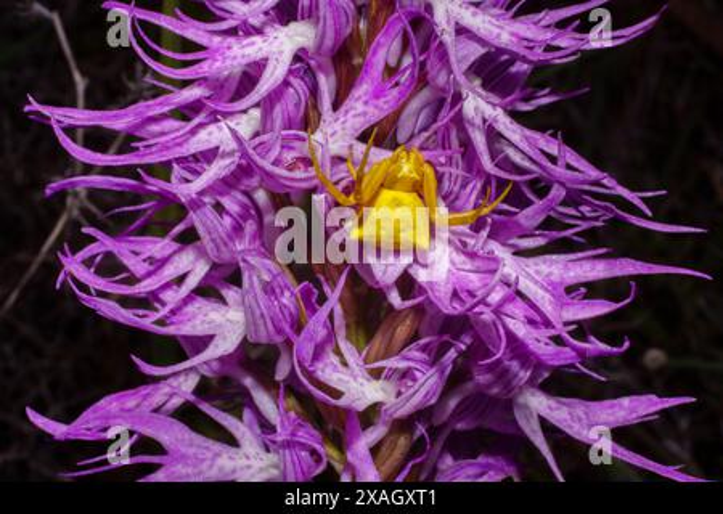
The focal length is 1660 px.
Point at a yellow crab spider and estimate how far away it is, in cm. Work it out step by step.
Pixel: (397, 196)
Edges: (317, 175), (487, 214)
Span in the image = sqrt((487 - 317)^2 + (214 - 175)^2) = 174 px
Actual span ≈ 1.4 cm
Depth = focal length * actual span / span in the image = 1660 * 1.4 / 174 = 13.4 cm
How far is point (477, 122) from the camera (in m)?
0.131
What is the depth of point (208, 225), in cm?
13.1
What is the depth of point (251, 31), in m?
0.132
